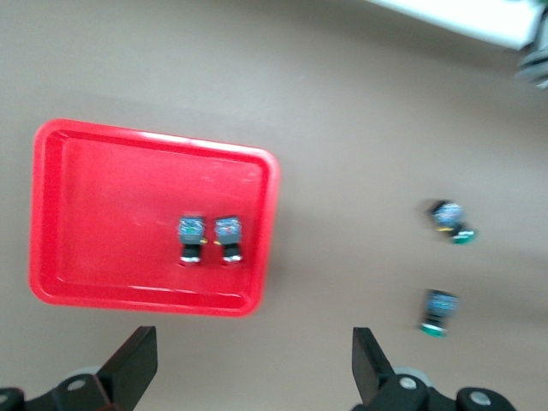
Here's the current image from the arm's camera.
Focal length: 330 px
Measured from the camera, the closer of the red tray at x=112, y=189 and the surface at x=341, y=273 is the red tray at x=112, y=189.
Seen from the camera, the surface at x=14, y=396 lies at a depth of 97mm.
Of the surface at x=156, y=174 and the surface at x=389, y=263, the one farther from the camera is the surface at x=389, y=263.
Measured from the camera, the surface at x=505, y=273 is 616mm away.
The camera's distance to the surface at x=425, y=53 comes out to 524mm.
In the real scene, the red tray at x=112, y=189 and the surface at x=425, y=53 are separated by 529mm, point to point.
